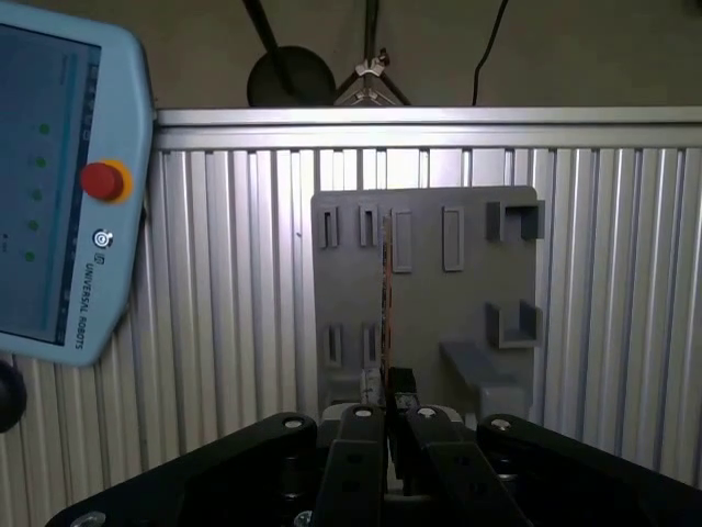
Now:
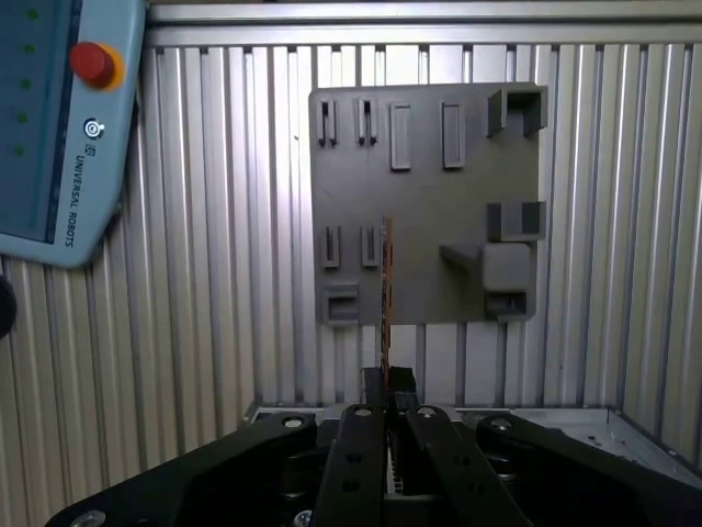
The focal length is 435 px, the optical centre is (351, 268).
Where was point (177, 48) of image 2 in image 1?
[183, 151]
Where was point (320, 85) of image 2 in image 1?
[323, 187]
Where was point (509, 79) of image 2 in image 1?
[507, 181]
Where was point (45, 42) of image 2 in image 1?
[56, 155]
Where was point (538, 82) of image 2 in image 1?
[535, 188]
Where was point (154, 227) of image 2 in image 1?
[160, 322]
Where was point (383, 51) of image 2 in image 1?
[384, 152]
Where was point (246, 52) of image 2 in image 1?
[250, 153]
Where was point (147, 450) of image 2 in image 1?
out of view
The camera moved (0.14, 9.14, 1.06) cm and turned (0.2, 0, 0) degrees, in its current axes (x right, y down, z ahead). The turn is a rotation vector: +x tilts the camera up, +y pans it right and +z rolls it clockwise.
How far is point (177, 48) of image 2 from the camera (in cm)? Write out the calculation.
In image 1: (183, 151)
Lens distortion: small
Corrected for the turn = (183, 151) rotated by (-0.2, 0, 0) degrees = (183, 153)
Parallax in y = 153 - 48 = 105 px
Pixels from centre = 153 - 268 = -115 px
Depth = (focal length × move down - pixels from centre × move ahead) / parallax = (435 × 9.14 - (-115) × 1.06) / 105 = (3975.9 - (-121.9)) / 105 = 4097.8 / 105 = 39.0 cm
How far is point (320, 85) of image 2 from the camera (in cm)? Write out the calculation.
In image 1: (323, 187)
Lens distortion: small
Corrected for the turn = (323, 187) rotated by (-0.2, 0, 0) degrees = (323, 189)
Parallax in y = 189 - 85 = 104 px
Pixels from centre = 189 - 268 = -79 px
Depth = (focal length × move down - pixels from centre × move ahead) / parallax = (435 × 9.14 - (-79) × 1.06) / 104 = (3975.9 - (-83.74)) / 104 = 4059.64 / 104 = 39.0 cm
